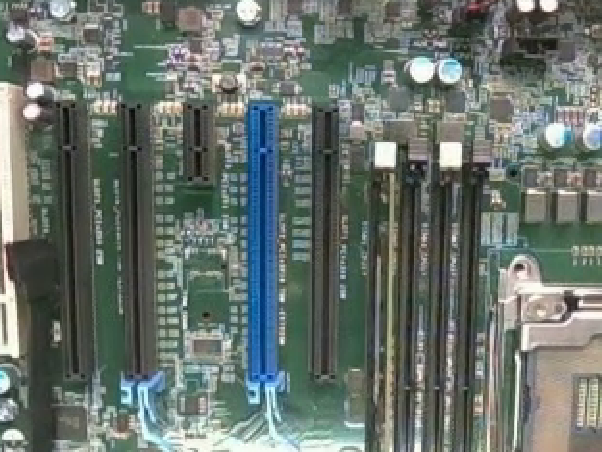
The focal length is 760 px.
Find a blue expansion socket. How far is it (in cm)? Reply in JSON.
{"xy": [262, 110], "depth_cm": 24.5}
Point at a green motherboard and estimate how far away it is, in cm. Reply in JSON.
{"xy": [343, 210], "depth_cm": 25.7}
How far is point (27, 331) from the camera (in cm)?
24.1
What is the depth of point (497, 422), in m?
0.268
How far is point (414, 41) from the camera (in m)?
0.251
